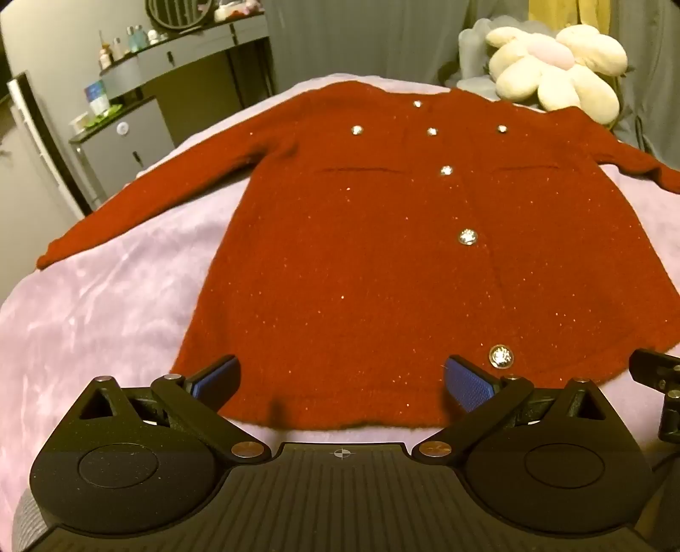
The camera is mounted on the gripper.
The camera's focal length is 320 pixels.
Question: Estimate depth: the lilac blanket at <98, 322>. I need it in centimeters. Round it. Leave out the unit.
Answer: 23

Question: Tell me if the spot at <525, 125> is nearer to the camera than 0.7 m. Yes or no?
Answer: Yes

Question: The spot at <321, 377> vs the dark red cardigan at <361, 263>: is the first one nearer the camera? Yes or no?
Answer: Yes

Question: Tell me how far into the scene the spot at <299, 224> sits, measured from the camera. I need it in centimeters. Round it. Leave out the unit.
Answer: 28

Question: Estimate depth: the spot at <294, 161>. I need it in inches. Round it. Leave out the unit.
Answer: 14

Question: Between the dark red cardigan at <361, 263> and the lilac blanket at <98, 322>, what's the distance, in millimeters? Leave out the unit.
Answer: 254

